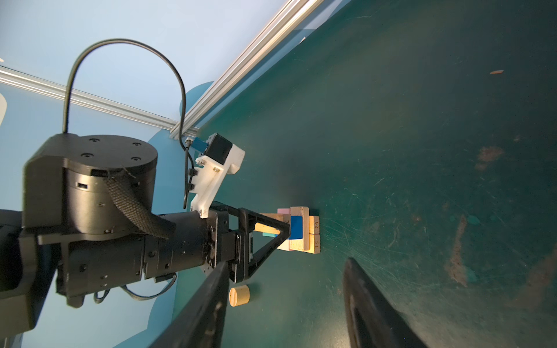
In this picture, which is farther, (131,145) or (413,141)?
(413,141)

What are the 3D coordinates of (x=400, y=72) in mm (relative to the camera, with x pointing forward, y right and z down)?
(255, 157, -106)

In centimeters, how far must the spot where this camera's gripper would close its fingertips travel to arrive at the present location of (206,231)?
13.6

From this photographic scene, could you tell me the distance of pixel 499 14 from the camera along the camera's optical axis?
0.633 ft

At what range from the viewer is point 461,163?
19.4cm

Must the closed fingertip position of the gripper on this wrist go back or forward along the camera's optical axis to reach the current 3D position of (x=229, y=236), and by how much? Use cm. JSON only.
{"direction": "forward", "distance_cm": 10.2}

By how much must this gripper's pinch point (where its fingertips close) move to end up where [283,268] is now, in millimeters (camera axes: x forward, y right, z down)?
(244, 7, 125)

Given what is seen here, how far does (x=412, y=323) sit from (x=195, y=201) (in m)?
0.26

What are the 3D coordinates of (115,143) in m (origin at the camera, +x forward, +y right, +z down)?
(0.156, -0.132, -0.012)

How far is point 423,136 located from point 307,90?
0.22m

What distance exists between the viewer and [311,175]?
0.33 m

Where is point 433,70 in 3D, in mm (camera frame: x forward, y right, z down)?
(227, 179, -97)

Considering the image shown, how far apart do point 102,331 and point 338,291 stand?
756mm

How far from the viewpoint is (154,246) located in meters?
0.17

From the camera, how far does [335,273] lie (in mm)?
268

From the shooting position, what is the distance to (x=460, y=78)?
0.21 m

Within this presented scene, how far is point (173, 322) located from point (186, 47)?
1.778 ft

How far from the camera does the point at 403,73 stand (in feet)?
0.83

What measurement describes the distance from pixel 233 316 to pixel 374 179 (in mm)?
399

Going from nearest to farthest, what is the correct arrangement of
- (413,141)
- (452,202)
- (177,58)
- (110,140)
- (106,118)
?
(110,140), (452,202), (413,141), (177,58), (106,118)

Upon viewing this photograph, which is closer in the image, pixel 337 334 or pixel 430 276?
pixel 430 276

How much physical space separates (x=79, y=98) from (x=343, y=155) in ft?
2.74

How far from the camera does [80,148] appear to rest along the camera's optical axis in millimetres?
139

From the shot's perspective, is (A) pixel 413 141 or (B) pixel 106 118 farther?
(B) pixel 106 118

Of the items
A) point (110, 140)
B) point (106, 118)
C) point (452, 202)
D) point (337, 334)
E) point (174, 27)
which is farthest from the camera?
point (106, 118)

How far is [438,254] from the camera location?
0.19 meters

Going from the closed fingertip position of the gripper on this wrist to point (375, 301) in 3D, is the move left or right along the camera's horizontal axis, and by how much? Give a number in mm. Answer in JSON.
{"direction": "right", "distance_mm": 34}
